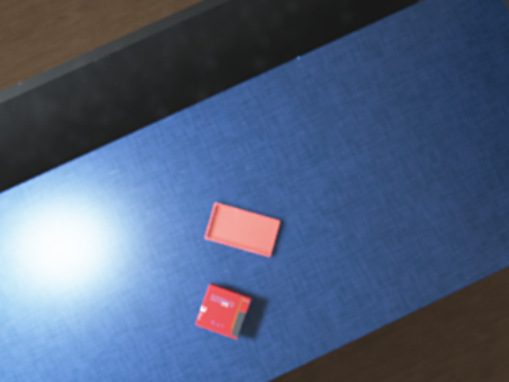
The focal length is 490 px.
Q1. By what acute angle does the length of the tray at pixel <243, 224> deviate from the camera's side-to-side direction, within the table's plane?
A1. 16 deg

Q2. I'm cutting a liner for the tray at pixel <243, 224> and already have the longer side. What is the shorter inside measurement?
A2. 6.8 cm

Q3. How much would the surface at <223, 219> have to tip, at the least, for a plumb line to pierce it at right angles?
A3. 0 deg

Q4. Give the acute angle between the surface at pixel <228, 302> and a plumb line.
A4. 90 deg

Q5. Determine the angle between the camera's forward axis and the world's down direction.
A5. 5 deg

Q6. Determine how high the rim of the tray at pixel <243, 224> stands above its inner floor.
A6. 0.8 cm

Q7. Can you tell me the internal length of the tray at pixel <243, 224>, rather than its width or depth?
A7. 12.8 cm

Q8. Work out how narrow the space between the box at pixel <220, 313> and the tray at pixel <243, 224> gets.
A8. 8.1 cm

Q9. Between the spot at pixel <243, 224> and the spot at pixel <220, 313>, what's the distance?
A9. 17.7 cm

